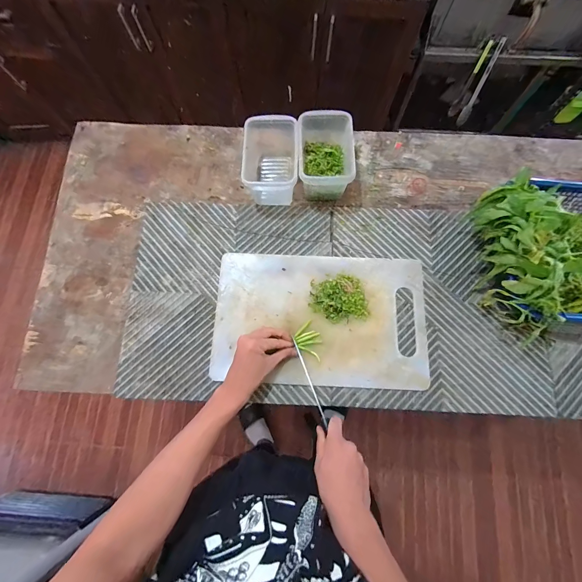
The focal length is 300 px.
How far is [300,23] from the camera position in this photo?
1064 mm

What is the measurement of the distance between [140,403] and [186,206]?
1.162 metres

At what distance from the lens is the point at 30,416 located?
1.394 metres

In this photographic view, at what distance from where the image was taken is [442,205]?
0.639m

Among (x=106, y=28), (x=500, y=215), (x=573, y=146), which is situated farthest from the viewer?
(x=106, y=28)

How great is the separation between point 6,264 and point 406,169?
1.960 m

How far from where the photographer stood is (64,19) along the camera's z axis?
1.113m

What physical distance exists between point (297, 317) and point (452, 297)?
0.303 metres

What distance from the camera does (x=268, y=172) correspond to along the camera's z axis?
0.663 m

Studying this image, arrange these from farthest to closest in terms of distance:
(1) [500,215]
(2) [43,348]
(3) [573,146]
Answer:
1. (3) [573,146]
2. (2) [43,348]
3. (1) [500,215]

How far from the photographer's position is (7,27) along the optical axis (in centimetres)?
112.3

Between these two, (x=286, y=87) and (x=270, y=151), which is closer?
(x=270, y=151)

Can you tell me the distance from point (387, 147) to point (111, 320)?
69.3 cm

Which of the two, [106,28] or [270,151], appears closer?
[270,151]

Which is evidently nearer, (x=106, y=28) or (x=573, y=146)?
(x=573, y=146)

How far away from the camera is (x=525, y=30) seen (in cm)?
98.2

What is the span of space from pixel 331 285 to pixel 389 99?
111.6 cm

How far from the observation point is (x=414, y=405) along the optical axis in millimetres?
535

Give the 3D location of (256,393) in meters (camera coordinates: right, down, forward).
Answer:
(-0.063, 0.186, 0.548)

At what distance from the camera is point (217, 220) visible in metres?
0.640

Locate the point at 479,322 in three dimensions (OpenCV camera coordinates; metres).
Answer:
(0.358, 0.059, 0.573)

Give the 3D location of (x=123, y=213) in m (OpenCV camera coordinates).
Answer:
(-0.365, -0.169, 0.658)

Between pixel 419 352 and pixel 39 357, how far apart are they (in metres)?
0.721
